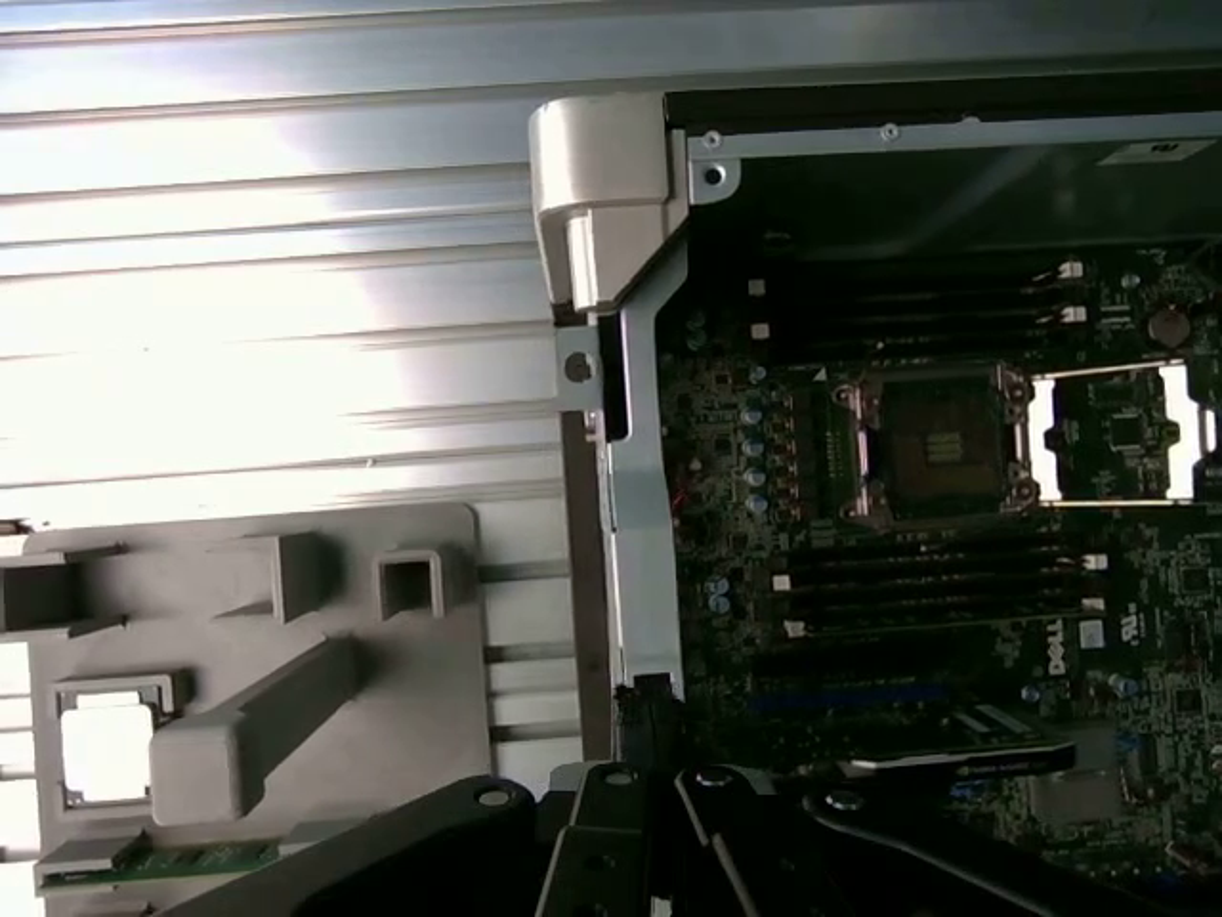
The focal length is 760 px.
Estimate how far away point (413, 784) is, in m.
0.37
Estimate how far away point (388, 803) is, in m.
0.37
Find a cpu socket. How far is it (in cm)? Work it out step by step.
Location: (940, 434)
Edges: (854, 451), (1025, 440)
Span in pixels = sqrt((1025 - 854)**2 + (451 - 440)**2) = 171 px
Physical span ~ 8.3 cm
Distance = focal length * physical span / span in pixels = 760 * 8.3 / 171 = 36.9 cm
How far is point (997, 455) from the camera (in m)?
0.36
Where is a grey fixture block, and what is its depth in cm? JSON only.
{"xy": [214, 759], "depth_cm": 22.7}
